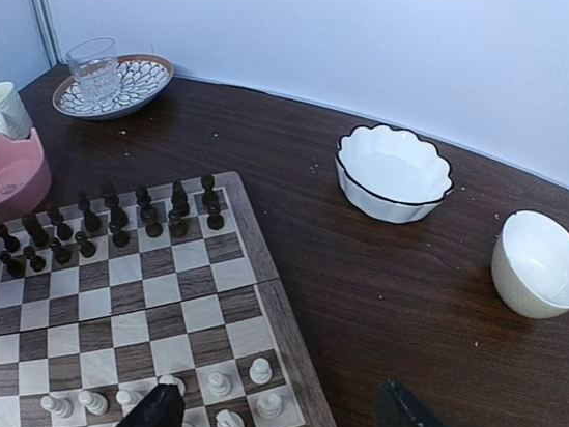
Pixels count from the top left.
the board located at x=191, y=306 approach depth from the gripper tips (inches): 6.2
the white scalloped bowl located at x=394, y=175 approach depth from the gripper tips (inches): 13.3
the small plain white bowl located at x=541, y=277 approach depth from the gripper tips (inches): 7.5
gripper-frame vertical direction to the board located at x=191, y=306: down
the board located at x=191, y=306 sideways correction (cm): left by 6.9
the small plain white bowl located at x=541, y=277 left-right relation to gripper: right
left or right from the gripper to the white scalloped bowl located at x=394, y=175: right
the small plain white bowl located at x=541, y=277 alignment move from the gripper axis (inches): right by 11.5, down by 3.9
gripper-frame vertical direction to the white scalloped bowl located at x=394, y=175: down
